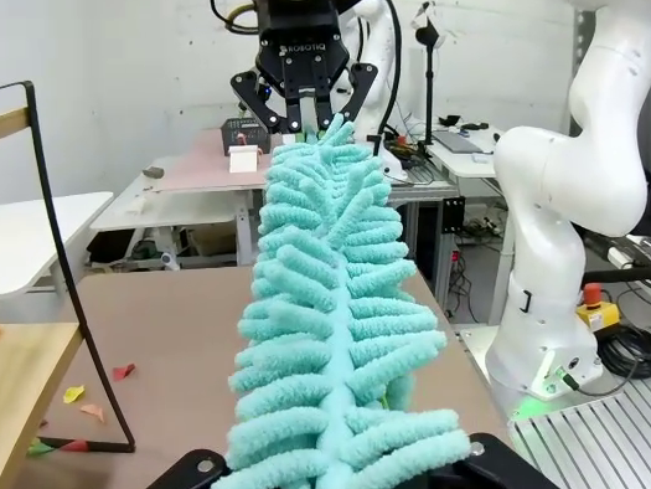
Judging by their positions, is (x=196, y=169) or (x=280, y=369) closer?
(x=280, y=369)

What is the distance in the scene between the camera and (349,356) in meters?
0.112

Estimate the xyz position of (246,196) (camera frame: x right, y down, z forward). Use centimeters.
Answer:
(-30.8, -18.7, 172.6)

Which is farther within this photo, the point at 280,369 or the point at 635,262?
the point at 635,262

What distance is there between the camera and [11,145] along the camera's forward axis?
171.4 centimetres

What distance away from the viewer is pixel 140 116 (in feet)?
9.550

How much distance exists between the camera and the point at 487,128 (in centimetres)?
243.5

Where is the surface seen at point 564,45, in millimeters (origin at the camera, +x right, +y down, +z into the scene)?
(1946, -1621, 3042)

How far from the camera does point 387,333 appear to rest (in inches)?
4.81

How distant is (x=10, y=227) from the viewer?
99.4cm

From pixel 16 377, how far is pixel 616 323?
929mm

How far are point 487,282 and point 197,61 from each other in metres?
2.369

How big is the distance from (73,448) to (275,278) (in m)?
0.412

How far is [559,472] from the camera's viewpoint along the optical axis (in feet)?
1.667

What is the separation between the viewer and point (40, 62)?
6.363 feet

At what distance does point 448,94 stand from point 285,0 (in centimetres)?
301.4

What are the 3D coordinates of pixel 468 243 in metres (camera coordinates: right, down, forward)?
(0.974, -0.009, 2.968)

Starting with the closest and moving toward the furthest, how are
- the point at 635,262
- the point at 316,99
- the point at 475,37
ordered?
1. the point at 316,99
2. the point at 635,262
3. the point at 475,37

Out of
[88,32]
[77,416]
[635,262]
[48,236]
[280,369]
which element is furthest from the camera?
[88,32]

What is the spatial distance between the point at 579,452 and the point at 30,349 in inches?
27.17

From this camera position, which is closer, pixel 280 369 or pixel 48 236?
pixel 280 369

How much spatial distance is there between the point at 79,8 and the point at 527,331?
3062 mm

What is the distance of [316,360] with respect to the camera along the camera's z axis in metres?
0.109
